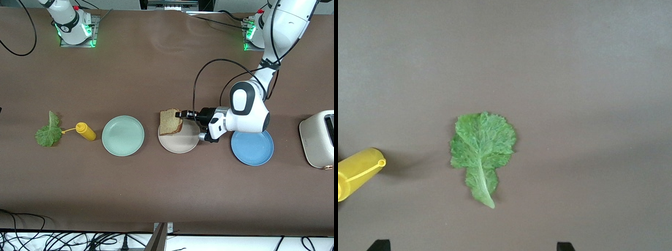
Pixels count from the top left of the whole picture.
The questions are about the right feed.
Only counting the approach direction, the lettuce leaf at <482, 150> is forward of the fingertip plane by 13 in.
